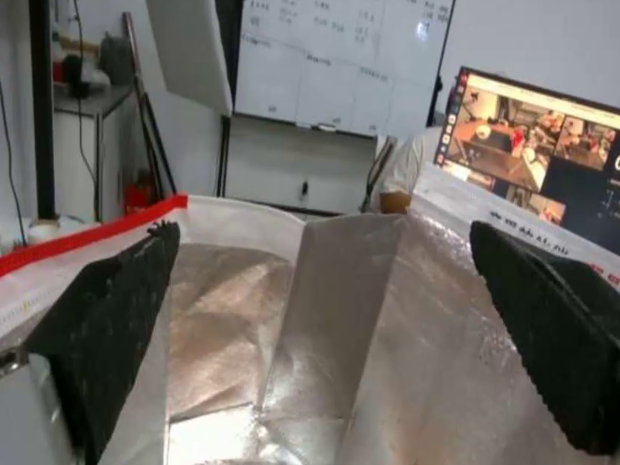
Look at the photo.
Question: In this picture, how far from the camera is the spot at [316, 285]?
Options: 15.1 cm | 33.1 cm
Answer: 33.1 cm

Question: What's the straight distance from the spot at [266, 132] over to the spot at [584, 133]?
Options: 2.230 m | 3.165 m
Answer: 2.230 m

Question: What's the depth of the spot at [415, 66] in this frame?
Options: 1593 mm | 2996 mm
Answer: 2996 mm

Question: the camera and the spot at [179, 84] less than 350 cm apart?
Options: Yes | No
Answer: Yes

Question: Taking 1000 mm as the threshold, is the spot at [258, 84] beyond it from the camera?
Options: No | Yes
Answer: Yes

